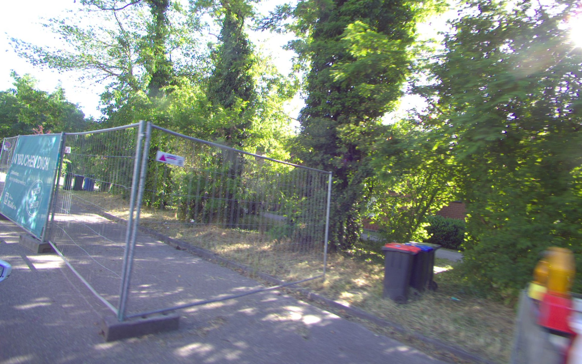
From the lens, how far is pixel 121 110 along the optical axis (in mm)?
10534

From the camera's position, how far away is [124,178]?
12.6 meters

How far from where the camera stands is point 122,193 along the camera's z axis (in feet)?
46.5

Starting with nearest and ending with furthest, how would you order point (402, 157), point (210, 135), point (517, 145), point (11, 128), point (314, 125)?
point (517, 145) → point (402, 157) → point (314, 125) → point (210, 135) → point (11, 128)

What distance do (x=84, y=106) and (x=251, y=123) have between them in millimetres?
44440

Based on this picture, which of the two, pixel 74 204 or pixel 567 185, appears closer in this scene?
pixel 567 185

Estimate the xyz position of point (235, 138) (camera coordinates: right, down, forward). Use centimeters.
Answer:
(-187, -163, 989)

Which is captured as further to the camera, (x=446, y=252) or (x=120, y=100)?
(x=446, y=252)

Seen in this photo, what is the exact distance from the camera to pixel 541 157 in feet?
14.2

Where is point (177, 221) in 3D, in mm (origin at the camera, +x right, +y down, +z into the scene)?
(-3938, 1045, 10294)

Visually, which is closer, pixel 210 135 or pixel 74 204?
pixel 210 135

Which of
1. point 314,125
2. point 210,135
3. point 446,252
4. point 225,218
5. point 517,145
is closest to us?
point 517,145

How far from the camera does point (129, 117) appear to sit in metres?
10.4

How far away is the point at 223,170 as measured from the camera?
30.2ft

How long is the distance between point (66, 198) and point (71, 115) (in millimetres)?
4596

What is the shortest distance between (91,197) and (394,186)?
47.1 ft

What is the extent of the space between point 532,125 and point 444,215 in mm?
18351

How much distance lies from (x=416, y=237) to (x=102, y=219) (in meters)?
10.5

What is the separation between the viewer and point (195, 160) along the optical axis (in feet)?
30.8

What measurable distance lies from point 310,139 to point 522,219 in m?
4.46

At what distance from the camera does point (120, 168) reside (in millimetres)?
13613

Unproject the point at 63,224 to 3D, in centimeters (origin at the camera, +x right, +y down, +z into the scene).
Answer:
(-605, 86, 790)

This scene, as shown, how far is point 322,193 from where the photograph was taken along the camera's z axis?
294 inches
